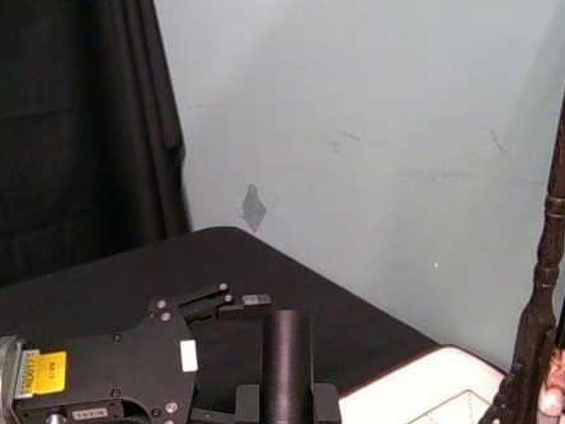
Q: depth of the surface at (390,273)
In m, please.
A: about 0.514 m
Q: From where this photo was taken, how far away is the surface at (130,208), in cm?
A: about 83.1 cm
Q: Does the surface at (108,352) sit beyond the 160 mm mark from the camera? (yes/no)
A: yes
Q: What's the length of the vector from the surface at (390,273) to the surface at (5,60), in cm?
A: about 62.7 cm
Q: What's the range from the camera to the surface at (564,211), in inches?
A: about 9.9 in
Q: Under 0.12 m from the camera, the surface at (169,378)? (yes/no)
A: no
